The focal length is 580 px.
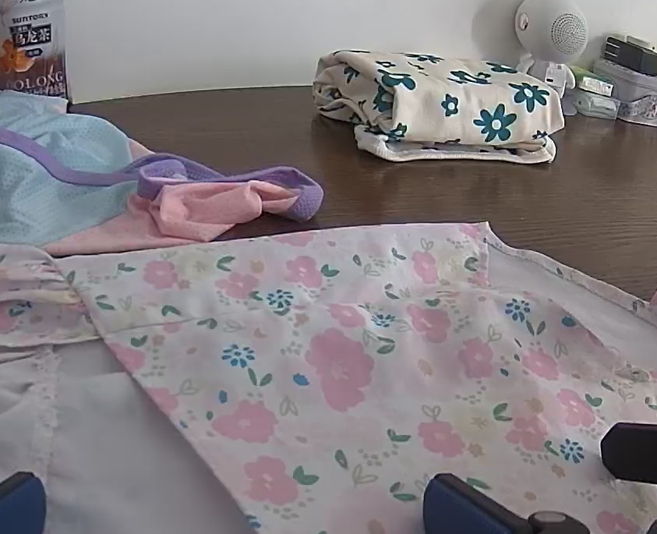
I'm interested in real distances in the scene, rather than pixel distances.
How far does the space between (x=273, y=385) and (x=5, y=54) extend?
39.1 centimetres

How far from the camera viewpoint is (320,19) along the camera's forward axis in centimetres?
54.9

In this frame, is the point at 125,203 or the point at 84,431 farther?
the point at 125,203

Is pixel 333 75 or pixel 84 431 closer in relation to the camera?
pixel 84 431

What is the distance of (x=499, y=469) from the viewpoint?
0.17 meters

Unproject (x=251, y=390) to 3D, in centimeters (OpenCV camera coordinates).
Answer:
(-2.4, 3.9, 17.7)

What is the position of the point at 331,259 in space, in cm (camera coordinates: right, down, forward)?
(0.1, -0.3, 24.2)

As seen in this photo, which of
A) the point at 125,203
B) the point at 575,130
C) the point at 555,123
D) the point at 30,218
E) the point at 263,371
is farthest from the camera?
the point at 575,130

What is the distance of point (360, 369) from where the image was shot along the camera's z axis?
195 mm

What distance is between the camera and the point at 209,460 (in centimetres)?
15.2

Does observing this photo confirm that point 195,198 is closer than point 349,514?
No

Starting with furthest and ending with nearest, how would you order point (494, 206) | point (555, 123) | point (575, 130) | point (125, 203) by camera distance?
point (575, 130) > point (555, 123) > point (494, 206) > point (125, 203)

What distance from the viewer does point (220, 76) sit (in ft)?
1.78

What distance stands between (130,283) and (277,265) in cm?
5.8

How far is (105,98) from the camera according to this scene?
0.51 metres

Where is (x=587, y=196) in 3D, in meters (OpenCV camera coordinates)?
(0.187, -0.055, 0.388)

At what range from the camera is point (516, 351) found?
210 millimetres

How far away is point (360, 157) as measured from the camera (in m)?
0.39

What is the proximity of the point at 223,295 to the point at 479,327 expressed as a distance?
97mm

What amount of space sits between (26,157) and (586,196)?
0.36 meters

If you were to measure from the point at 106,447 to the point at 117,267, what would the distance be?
3.32 inches

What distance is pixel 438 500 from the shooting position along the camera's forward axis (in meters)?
0.14
